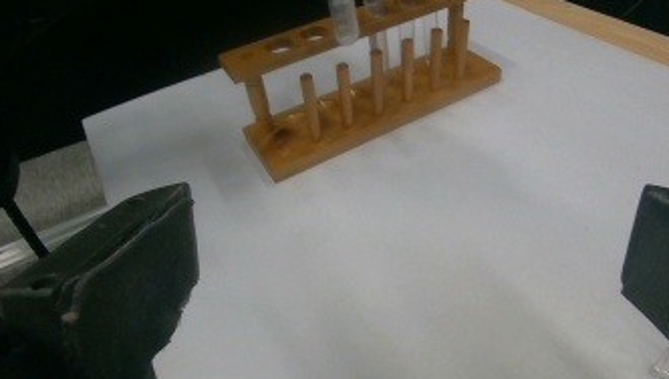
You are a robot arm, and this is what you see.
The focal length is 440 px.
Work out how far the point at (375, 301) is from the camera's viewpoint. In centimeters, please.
26.6
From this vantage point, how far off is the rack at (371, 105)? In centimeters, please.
37.8
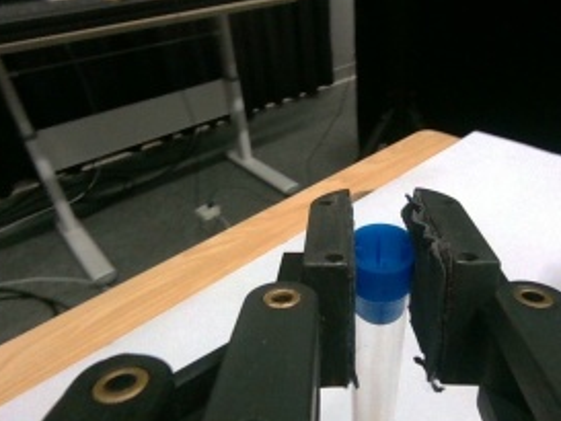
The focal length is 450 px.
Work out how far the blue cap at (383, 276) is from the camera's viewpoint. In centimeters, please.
8.6
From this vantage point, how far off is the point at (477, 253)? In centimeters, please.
7.1
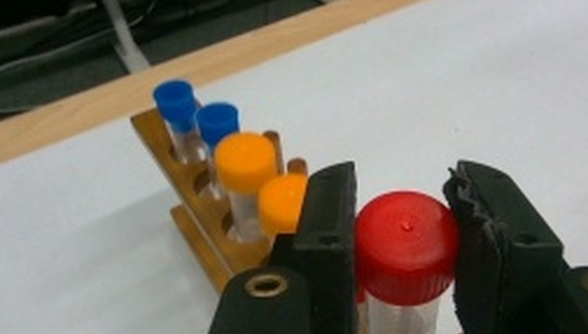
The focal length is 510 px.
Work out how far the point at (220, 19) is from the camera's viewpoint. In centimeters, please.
195.4
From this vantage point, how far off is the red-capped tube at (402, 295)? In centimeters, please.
8.7
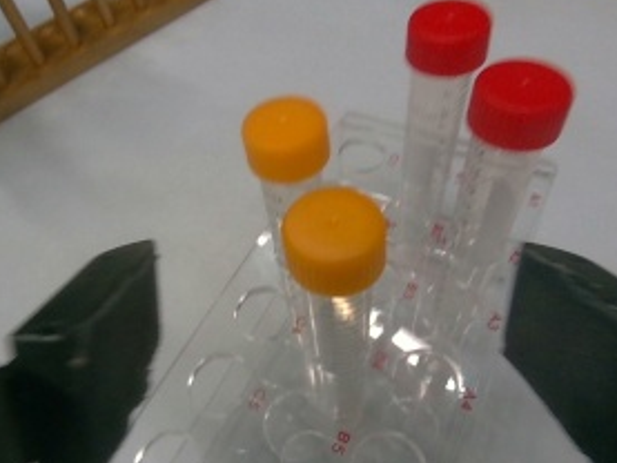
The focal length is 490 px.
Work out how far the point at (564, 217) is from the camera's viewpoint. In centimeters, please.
24.1
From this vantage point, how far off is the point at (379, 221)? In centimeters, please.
9.5
